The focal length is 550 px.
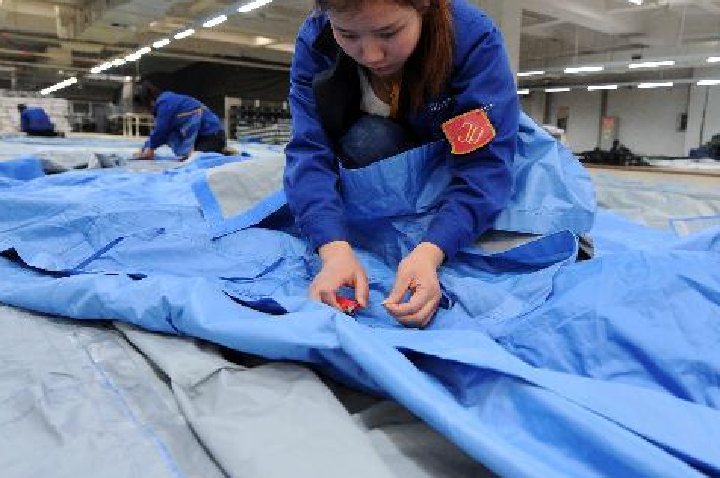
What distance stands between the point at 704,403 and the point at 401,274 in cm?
43

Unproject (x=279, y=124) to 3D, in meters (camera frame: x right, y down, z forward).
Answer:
(-1.24, -1.88, 9.44)

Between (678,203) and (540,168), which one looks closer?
(540,168)

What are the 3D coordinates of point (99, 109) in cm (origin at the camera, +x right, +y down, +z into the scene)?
(-648, -330, 1541)

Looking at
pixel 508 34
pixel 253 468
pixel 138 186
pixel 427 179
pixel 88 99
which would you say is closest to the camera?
pixel 253 468

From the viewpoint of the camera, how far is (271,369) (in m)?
0.61

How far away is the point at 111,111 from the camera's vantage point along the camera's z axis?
49.8 ft

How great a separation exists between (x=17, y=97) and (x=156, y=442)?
11.7 m

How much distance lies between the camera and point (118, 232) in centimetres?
119

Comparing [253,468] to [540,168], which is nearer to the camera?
[253,468]

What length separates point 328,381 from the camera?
2.06 feet

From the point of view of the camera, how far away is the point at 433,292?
2.51ft

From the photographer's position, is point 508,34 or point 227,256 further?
point 508,34

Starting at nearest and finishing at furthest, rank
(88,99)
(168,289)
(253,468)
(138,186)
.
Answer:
(253,468)
(168,289)
(138,186)
(88,99)

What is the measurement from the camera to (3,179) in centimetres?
219

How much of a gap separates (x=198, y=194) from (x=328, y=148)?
0.42 meters

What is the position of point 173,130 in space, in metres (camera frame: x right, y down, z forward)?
(-1.51, -0.90, 4.93)

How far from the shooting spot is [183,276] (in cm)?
101

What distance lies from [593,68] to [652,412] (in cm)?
1155

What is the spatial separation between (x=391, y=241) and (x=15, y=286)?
590mm

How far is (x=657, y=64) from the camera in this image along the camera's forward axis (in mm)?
8735

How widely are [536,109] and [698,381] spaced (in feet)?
56.6

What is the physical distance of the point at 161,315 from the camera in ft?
2.37
